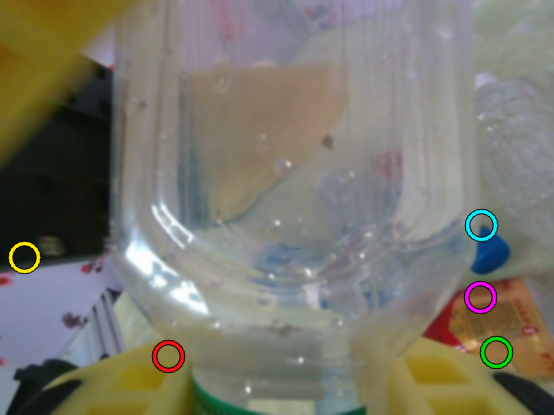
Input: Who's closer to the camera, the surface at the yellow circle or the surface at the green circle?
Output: Closer: the surface at the yellow circle
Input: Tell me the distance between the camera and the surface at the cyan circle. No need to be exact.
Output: Maybe 11 inches.
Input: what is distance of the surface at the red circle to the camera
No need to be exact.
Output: About 3 inches.
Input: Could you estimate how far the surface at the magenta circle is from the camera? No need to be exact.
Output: Roughly 8 inches.
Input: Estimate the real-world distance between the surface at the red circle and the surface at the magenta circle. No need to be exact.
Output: Roughly 8 inches.
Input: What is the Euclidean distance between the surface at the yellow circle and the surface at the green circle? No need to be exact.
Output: 9 inches or so.
